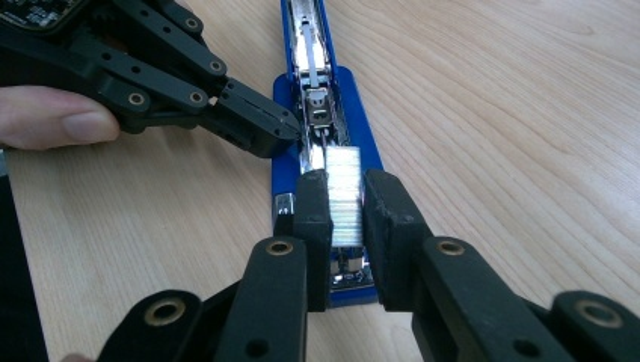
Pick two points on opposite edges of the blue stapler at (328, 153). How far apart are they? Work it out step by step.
Actual size ≈ 4.6 cm
Edges: (286, 153), (378, 154)
Apparent size = √((378 − 286)² + (154 − 153)²) = 92 px
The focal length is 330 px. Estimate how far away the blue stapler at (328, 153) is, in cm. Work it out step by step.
Depth = focal length × actual size / apparent size = 330 × 4.6 / 92 = 16.5 cm
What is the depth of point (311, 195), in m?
0.082
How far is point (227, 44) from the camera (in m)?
0.231
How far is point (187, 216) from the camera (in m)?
0.168
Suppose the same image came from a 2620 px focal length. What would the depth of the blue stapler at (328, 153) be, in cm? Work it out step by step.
Depth = focal length × actual size / apparent size = 2620 × 4.6 / 92 = 131.0 cm
